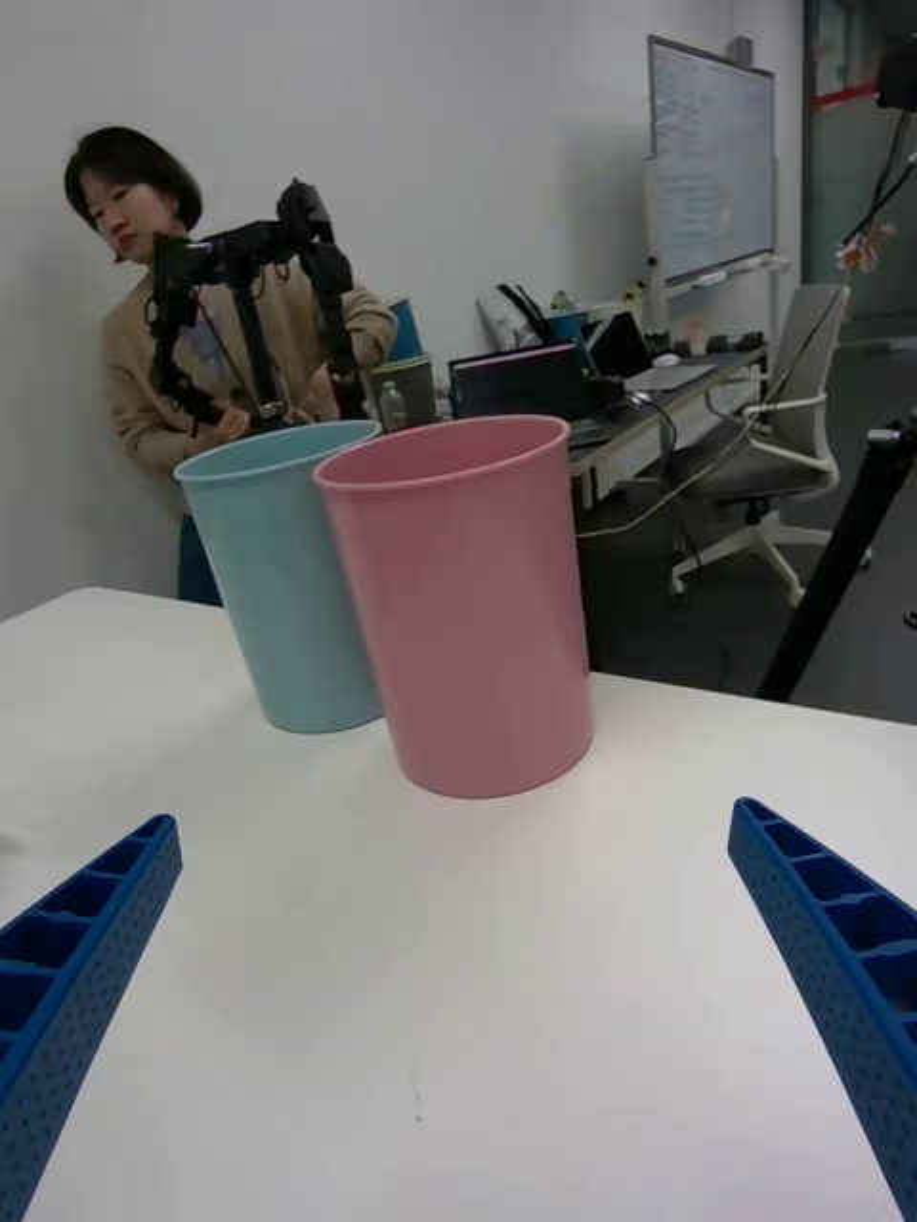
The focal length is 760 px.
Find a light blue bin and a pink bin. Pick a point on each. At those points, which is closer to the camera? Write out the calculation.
Light blue bin: at (262, 524), depth ≈ 52.9 cm
Pink bin: at (463, 575), depth ≈ 42.8 cm
Comparison: 42.8 < 52.9
Closer to the camera: pink bin
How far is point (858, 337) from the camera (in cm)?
522.7
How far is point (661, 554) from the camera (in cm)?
278.0
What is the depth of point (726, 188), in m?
3.529
